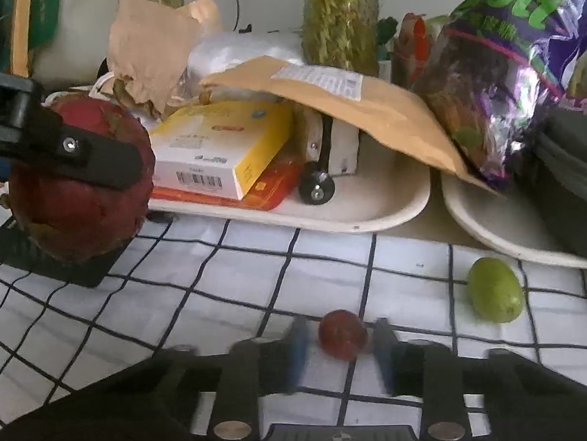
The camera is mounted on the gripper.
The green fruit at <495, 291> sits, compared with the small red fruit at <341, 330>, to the right in the photo.
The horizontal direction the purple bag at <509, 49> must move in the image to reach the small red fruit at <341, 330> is left.
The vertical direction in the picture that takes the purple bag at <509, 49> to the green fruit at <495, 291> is down.
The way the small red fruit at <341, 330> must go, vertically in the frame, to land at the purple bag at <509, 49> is up.
